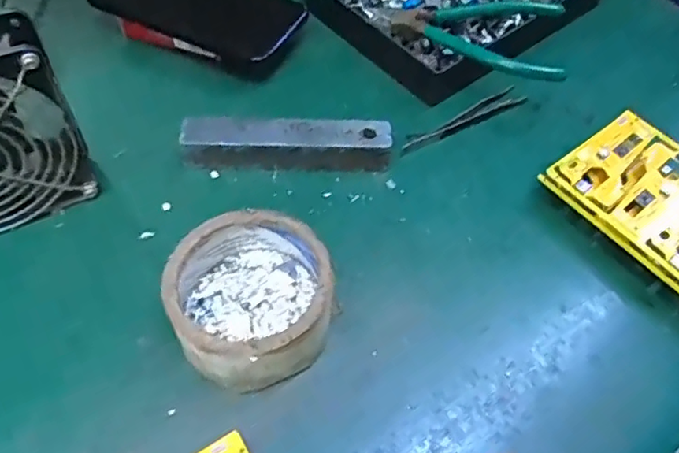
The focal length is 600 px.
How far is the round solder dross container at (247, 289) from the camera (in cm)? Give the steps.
Edges: (247, 209), (247, 392)
Physical span across the line of sight ≈ 9.9 cm
Span in the image = 392 − 209 = 183 px
Distance = focal length × physical span / span in the image = 600 × 9.9 / 183 = 32.5 cm
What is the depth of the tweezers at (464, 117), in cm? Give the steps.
Edges: (400, 151), (525, 96)
Physical span across the line of sight ≈ 10.3 cm
Span in the image = √((525 − 400)² + (151 − 96)²) = 137 px
Distance = focal length × physical span / span in the image = 600 × 10.3 / 137 = 45.1 cm
